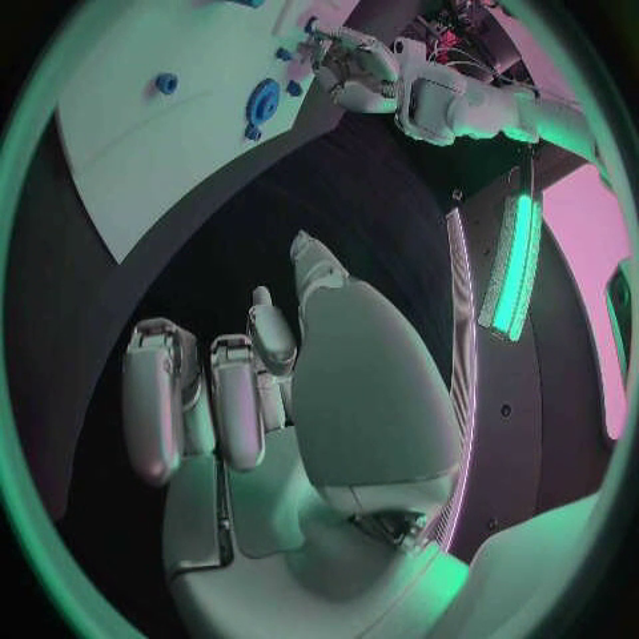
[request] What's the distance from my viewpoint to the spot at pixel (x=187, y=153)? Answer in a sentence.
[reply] The spot at pixel (x=187, y=153) sits 142 mm from the camera.
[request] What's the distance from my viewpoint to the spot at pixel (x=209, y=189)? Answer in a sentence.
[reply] The spot at pixel (x=209, y=189) sits 245 mm from the camera.
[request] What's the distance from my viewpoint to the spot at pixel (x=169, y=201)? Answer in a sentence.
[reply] The spot at pixel (x=169, y=201) sits 164 mm from the camera.
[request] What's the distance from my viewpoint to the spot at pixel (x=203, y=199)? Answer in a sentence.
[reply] The spot at pixel (x=203, y=199) sits 242 mm from the camera.
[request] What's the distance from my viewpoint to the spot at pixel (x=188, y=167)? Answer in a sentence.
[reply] The spot at pixel (x=188, y=167) sits 158 mm from the camera.
